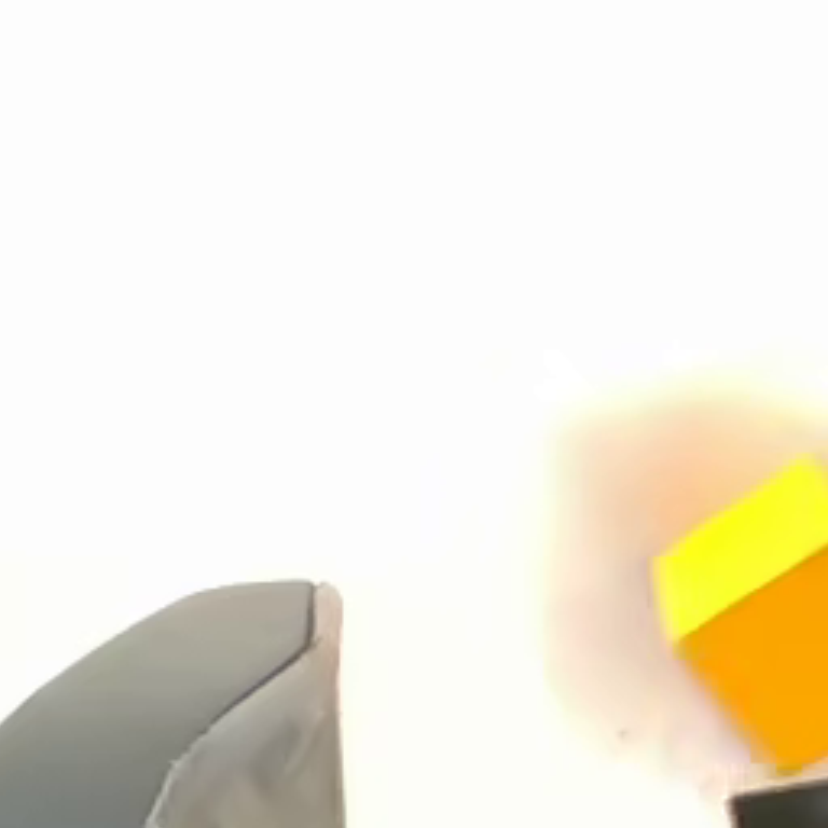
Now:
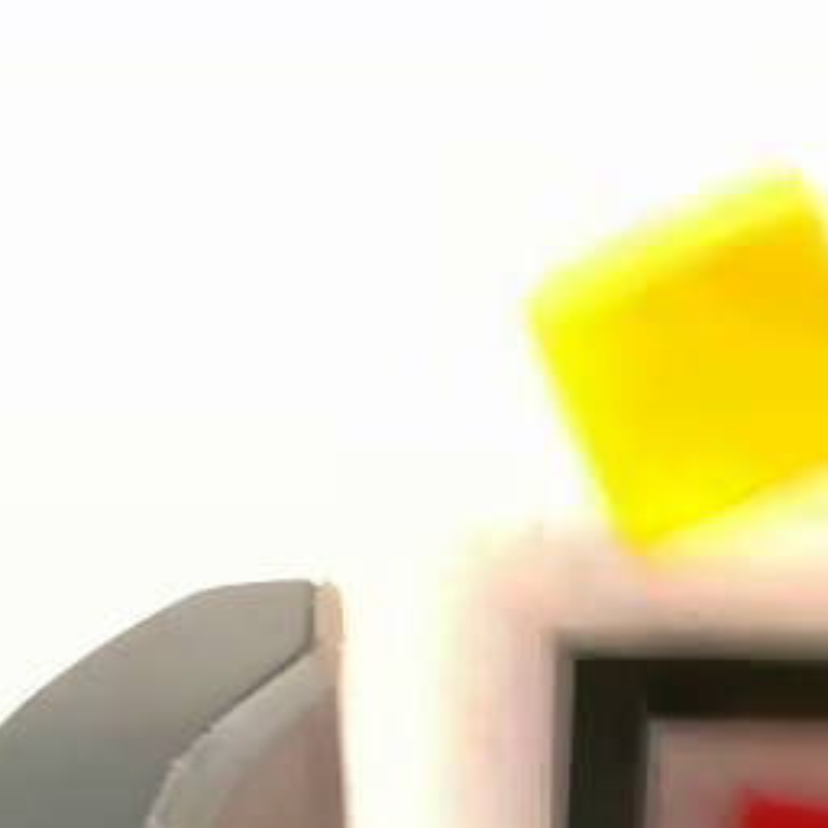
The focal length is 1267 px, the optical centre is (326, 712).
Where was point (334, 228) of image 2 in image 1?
[509, 565]
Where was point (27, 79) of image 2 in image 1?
[269, 512]
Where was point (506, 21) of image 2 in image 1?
[609, 414]
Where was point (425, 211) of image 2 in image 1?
[574, 543]
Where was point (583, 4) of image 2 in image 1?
[664, 394]
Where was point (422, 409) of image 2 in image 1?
[595, 668]
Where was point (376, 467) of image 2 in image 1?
[569, 712]
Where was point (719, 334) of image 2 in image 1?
[815, 639]
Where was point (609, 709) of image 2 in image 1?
out of view
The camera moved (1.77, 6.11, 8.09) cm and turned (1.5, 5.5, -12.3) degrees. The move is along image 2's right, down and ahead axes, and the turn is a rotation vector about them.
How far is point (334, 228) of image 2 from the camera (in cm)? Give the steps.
In image 1: (509, 565)
Lens distortion: small
Without the rotation = (509, 565) rotated by (-1.5, -5.5, 12.3) degrees = (410, 628)
Parallax in y = 628 - 228 = 400 px
Pixels from centre = 628 - 712 = -84 px
Depth = (focal length · move down - pixels from centre · move ahead) / parallax = (1267 · 6.11 - (-84) · 8.09) / 400 = (7741.37 - (-679.56)) / 400 = 8420.93 / 400 = 21.1 cm
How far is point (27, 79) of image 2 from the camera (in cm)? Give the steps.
In image 1: (269, 512)
Lens distortion: small
Without the rotation = (269, 512) rotated by (-1.5, -5.5, 12.3) degrees = (188, 524)
Parallax in y = 524 - 79 = 445 px
Pixels from centre = 524 - 712 = -188 px
Depth = (focal length · move down - pixels from centre · move ahead) / parallax = (1267 · 6.11 - (-188) · 8.09) / 445 = (7741.37 - (-1520.92)) / 445 = 9262.29 / 445 = 20.8 cm
